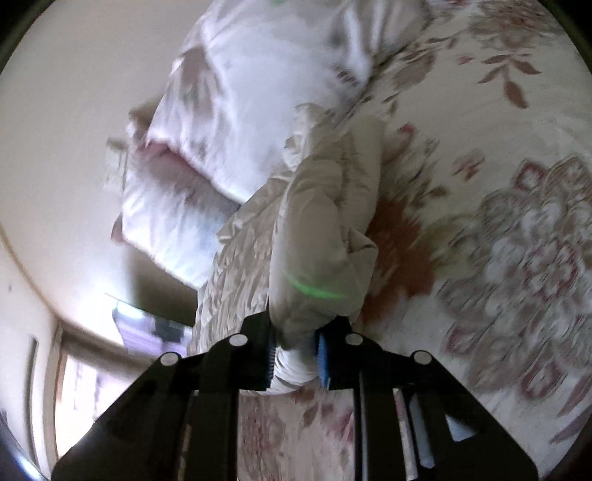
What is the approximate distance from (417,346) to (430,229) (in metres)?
0.082

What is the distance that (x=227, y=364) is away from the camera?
0.065 m

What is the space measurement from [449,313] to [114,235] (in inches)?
34.49

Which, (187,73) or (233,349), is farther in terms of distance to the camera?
(187,73)

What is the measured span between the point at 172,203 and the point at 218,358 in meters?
0.504

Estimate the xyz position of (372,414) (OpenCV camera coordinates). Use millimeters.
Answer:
(21, 46, 46)

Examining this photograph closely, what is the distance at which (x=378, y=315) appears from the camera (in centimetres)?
16.0

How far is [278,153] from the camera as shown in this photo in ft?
1.144

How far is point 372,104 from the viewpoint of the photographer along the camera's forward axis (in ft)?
0.867

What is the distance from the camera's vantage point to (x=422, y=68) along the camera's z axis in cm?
18.5

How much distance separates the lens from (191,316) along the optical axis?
1014mm

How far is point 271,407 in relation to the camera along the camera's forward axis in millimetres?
218

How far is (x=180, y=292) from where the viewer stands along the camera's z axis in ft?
3.023

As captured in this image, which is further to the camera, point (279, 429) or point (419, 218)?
point (279, 429)

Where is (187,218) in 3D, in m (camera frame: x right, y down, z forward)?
(-0.255, -0.057, 0.496)

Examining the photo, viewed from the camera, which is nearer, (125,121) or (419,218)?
(419,218)

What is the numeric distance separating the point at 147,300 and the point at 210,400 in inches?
44.63

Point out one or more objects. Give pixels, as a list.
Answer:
- jacket [318,236]
